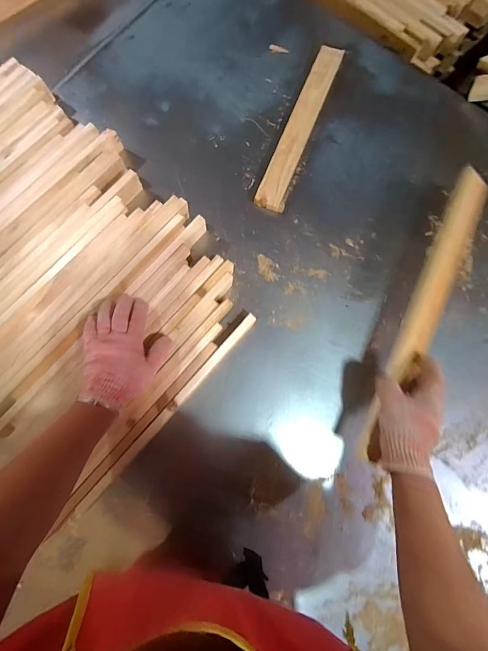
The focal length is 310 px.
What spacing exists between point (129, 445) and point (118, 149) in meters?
0.556

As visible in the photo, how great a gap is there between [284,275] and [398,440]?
323 millimetres

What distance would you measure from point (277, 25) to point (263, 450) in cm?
91.1

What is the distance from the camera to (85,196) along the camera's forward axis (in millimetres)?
553

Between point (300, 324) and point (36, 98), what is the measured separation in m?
0.674

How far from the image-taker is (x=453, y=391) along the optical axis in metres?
0.585

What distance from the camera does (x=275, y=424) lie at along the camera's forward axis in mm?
565

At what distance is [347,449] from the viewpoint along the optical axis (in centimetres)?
55.3

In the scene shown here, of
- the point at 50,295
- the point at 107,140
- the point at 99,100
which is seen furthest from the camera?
the point at 99,100

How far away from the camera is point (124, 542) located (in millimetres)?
1240

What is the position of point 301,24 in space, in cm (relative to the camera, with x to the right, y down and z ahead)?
(12.8, -68.1, 69.6)

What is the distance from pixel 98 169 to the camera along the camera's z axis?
567 millimetres

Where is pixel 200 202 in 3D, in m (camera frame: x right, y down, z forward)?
(-0.089, -0.246, 0.613)

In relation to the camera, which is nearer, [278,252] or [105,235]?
[105,235]

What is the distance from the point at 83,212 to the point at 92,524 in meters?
1.238

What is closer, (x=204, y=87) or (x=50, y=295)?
(x=50, y=295)

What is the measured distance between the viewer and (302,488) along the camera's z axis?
1.765 feet

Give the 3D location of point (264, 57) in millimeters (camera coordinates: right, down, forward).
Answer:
(42, -596, 681)

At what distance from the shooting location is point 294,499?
0.535 metres

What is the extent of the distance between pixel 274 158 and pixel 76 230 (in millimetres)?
402

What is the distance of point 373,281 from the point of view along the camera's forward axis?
1.991ft

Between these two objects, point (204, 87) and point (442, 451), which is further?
point (204, 87)

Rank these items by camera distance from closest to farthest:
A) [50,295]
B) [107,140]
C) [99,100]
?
1. [50,295]
2. [107,140]
3. [99,100]
